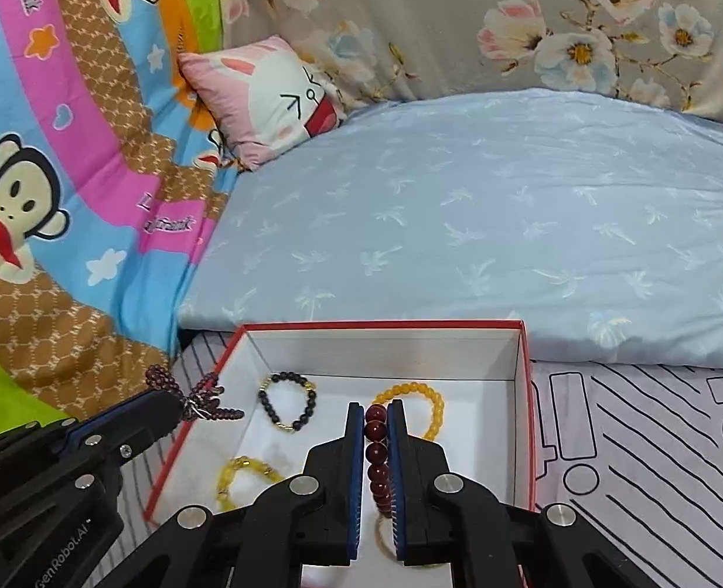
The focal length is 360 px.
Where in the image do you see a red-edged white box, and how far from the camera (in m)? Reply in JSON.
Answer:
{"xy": [526, 400], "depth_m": 0.190}

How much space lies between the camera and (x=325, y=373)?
0.312m

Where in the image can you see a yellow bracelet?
(239,472)

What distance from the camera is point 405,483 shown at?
7.3 cm

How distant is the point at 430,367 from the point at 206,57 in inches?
32.64

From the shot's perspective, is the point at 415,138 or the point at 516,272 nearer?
the point at 516,272

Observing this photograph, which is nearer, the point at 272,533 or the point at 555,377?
the point at 272,533

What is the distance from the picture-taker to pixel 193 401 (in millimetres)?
150

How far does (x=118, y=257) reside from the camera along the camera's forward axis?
417 mm

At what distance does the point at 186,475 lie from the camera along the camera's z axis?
8.56 inches

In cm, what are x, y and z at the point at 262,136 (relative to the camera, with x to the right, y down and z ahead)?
(-22.8, -36.2, 75.7)

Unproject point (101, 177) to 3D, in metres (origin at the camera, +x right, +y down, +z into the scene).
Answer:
(-0.422, -0.198, 0.456)

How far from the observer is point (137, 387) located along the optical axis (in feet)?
1.188

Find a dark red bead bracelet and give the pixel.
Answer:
(377, 458)

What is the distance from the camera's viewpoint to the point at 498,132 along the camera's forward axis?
2.061 ft

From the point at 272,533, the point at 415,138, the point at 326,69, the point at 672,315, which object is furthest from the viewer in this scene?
the point at 326,69

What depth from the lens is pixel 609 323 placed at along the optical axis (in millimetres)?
238

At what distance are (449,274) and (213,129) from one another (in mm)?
668

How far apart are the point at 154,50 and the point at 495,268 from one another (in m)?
0.744

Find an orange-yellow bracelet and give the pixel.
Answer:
(429, 400)

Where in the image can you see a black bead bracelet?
[287, 404]

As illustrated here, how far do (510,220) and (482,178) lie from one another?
0.410 feet
